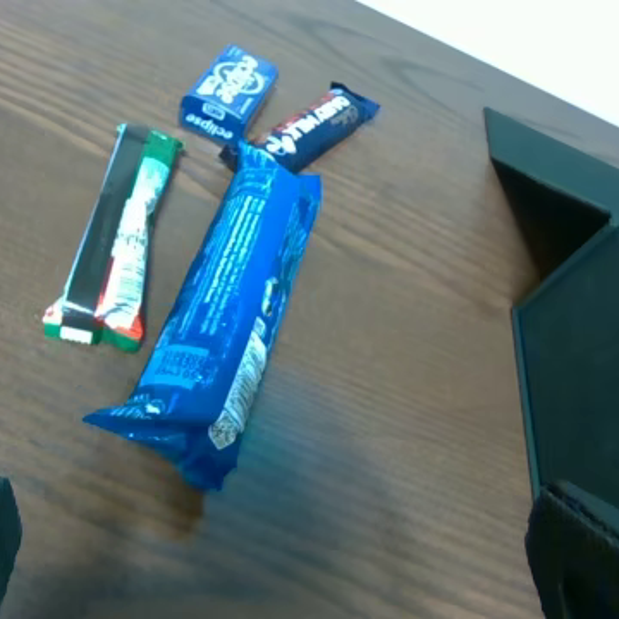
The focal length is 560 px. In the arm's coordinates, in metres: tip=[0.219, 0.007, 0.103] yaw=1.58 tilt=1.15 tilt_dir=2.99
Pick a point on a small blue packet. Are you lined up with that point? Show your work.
Small blue packet: pixel (183, 415)
Going straight down, the gripper lands: below the image
Gap right in the image ~ -0.001 m
Gap up in the image ~ 0.055 m
Image right, in the arm's axes = (cos(yaw), sin(yaw)) = (cos(1.58), sin(1.58)) = (-0.009, 1.000)
Image up, in the arm's axes = (-sin(yaw), cos(yaw)) = (-1.000, -0.009)
Move = gap right * image right + gap up * image up = -0.001 * (-0.009, 1.000) + 0.055 * (-1.000, -0.009) = (-0.055, -0.001) m
Target = tip + move = (0.219, 0.007) + (-0.055, -0.001) = (0.164, 0.006) m
Length of the move = sqrt((-0.055)**2 + (-0.001)**2) = 0.055 m
Lined up (within 0.02 m)? 0.055 >= 0.02, so no
